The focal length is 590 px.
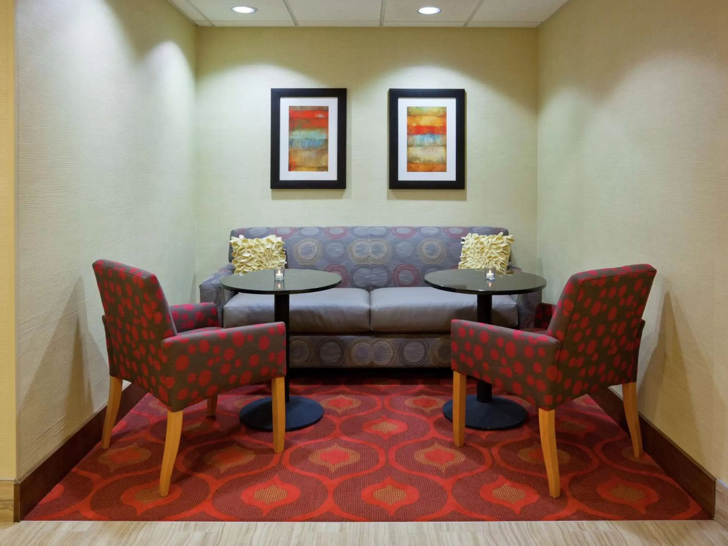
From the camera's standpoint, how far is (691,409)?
2.46 metres

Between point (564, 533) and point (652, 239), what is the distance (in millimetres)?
1437

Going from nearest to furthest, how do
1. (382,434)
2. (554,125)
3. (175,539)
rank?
(175,539) → (382,434) → (554,125)

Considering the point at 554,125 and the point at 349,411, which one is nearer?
the point at 349,411

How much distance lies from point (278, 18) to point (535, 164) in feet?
7.44

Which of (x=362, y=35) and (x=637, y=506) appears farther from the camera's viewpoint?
(x=362, y=35)

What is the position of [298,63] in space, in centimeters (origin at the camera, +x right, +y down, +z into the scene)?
(-52, -164, 462)

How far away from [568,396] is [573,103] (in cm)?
223

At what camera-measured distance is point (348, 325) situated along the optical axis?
3.76 meters

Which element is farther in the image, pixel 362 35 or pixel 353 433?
pixel 362 35

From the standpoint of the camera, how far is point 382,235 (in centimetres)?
452

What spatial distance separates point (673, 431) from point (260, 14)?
372 cm

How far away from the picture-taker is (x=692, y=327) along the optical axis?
245 centimetres

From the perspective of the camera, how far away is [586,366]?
2521mm

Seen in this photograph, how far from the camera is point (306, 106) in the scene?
4620mm

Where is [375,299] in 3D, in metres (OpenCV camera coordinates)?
(0.07, 0.17, 3.93)

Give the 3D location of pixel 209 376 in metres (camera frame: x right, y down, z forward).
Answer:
(-0.66, 0.44, 2.52)

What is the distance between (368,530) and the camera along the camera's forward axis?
2.19 meters

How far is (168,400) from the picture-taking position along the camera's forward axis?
7.98 feet

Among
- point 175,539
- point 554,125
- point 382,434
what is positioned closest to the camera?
point 175,539

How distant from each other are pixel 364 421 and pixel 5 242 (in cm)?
191

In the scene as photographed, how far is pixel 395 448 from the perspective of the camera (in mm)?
2862

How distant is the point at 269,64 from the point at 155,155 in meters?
1.36
